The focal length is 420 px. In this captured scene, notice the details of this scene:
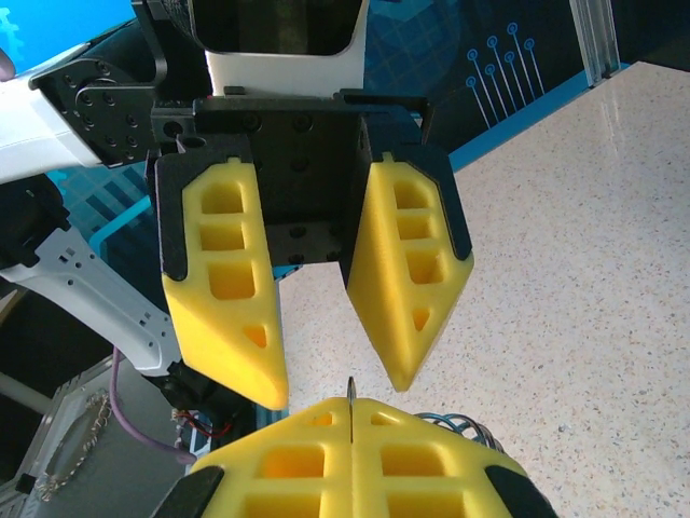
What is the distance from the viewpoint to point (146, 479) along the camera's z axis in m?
0.610

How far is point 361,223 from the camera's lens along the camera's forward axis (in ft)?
0.460

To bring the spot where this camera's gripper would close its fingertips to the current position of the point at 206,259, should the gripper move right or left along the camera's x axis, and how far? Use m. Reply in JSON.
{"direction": "left", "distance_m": 0.036}

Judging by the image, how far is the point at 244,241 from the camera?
109 mm

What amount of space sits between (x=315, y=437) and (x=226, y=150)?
86mm

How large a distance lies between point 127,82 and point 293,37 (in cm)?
12.4

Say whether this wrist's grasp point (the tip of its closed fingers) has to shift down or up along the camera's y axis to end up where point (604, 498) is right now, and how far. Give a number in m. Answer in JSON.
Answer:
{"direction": "down", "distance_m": 0.146}

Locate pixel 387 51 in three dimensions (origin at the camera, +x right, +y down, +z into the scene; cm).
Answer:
(6.6, -34.1, 67.5)

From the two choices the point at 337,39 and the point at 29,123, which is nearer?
the point at 337,39

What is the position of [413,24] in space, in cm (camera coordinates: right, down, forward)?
(10.5, -37.6, 65.9)

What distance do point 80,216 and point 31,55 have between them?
255 millimetres

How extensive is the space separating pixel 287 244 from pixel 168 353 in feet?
1.288

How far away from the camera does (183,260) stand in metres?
0.102

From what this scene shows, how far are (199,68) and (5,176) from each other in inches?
7.03

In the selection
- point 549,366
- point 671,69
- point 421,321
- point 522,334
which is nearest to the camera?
point 421,321

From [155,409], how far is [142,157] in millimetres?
616

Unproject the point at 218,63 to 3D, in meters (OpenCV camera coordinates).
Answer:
(-0.040, -0.062, 0.129)

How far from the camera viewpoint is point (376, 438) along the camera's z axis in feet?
0.236

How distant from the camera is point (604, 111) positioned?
2.053 feet

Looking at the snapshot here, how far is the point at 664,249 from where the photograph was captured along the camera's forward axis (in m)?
0.430

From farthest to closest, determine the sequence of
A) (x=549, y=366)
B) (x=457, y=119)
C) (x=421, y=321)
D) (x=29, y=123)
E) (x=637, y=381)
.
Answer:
(x=457, y=119), (x=549, y=366), (x=637, y=381), (x=29, y=123), (x=421, y=321)

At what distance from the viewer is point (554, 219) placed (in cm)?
53.6

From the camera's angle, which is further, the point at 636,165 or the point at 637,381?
the point at 636,165

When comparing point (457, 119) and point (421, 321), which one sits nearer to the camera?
point (421, 321)

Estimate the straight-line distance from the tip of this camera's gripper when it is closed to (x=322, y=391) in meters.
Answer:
0.470

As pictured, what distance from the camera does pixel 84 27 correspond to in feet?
1.933

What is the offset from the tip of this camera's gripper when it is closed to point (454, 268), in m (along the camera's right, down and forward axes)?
(0.029, -0.033, 0.026)
